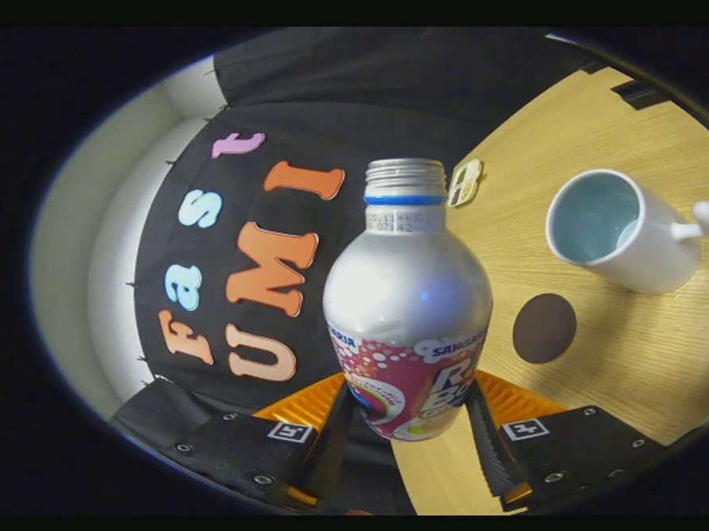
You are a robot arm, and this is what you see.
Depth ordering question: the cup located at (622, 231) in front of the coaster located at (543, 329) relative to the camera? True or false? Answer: true
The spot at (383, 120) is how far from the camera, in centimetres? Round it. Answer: 78 centimetres, roughly.
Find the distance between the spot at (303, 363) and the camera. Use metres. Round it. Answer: About 0.90 metres from the camera.
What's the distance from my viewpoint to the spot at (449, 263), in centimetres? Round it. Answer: About 8 centimetres.
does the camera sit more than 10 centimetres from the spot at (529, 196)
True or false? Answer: true
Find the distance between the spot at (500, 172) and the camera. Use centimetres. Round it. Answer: That's 38 centimetres.
